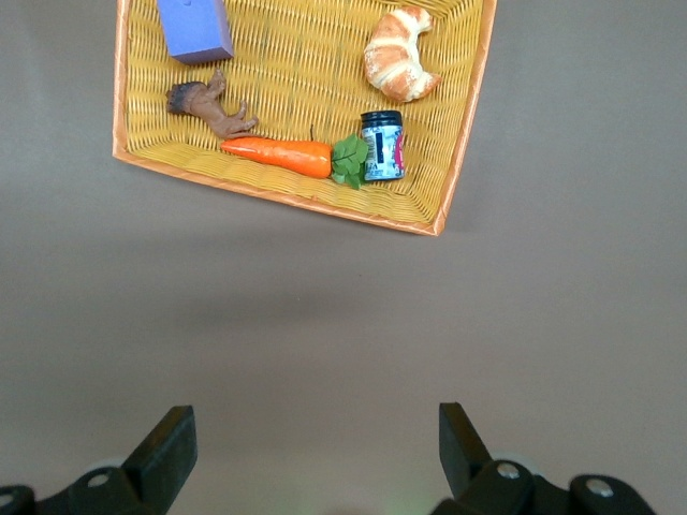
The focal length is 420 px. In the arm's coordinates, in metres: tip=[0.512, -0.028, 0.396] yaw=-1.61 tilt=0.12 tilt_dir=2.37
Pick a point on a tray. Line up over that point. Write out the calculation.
Tray: at (296, 64)
Going straight down, the gripper lands at: (357, 246)
Offset right in the picture: about -0.072 m
Offset up in the picture: about 0.221 m
Picture right, in the arm's axes = (cos(yaw), sin(yaw)) = (cos(-1.61), sin(-1.61)) = (-0.039, -0.999)
Picture up, in the arm's axes = (-sin(yaw), cos(yaw)) = (0.999, -0.039)
Move = offset right * picture right + offset up * picture up = -0.072 * (-0.039, -0.999) + 0.221 * (0.999, -0.039) = (0.224, 0.063) m
Target = tip + move = (0.512, -0.028) + (0.224, 0.063) = (0.736, 0.035) m
Distance to move = sqrt(0.224^2 + 0.063^2) = 0.233 m
Lined up before moving (within 0.02 m)? 0.233 >= 0.02, so no
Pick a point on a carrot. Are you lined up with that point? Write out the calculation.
Carrot: at (308, 158)
Going straight down, the gripper lands at: (357, 246)
Offset right in the picture: about -0.056 m
Offset up in the picture: about 0.110 m
Picture right, in the arm's axes = (cos(yaw), sin(yaw)) = (cos(-1.61), sin(-1.61)) = (-0.039, -0.999)
Picture up, in the arm's axes = (-sin(yaw), cos(yaw)) = (0.999, -0.039)
Move = offset right * picture right + offset up * picture up = -0.056 * (-0.039, -0.999) + 0.110 * (0.999, -0.039) = (0.112, 0.052) m
Target = tip + move = (0.512, -0.028) + (0.112, 0.052) = (0.624, 0.024) m
Distance to move = sqrt(0.112^2 + 0.052^2) = 0.123 m
Lined up (within 0.02 m)? 0.123 >= 0.02, so no
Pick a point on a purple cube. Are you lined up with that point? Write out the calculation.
Purple cube: at (194, 24)
Going straight down, the gripper lands at: (357, 246)
Offset right in the picture: about -0.169 m
Offset up in the picture: about 0.251 m
Picture right, in the arm's axes = (cos(yaw), sin(yaw)) = (cos(-1.61), sin(-1.61)) = (-0.039, -0.999)
Picture up, in the arm's axes = (-sin(yaw), cos(yaw)) = (0.999, -0.039)
Move = offset right * picture right + offset up * picture up = -0.169 * (-0.039, -0.999) + 0.251 * (0.999, -0.039) = (0.257, 0.159) m
Target = tip + move = (0.512, -0.028) + (0.257, 0.159) = (0.769, 0.131) m
Distance to move = sqrt(0.257^2 + 0.159^2) = 0.302 m
Lined up (within 0.02 m)? 0.302 >= 0.02, so no
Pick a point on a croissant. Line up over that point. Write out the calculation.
Croissant: at (394, 72)
Going straight down, the gripper lands at: (357, 246)
Offset right in the picture: about 0.043 m
Offset up in the picture: about 0.201 m
Picture right, in the arm's axes = (cos(yaw), sin(yaw)) = (cos(-1.61), sin(-1.61)) = (-0.039, -0.999)
Picture up, in the arm's axes = (-sin(yaw), cos(yaw)) = (0.999, -0.039)
Move = offset right * picture right + offset up * picture up = 0.043 * (-0.039, -0.999) + 0.201 * (0.999, -0.039) = (0.199, -0.051) m
Target = tip + move = (0.512, -0.028) + (0.199, -0.051) = (0.711, -0.079) m
Distance to move = sqrt(0.199^2 + (-0.051)^2) = 0.205 m
Lined up before moving (within 0.02 m)? 0.205 >= 0.02, so no
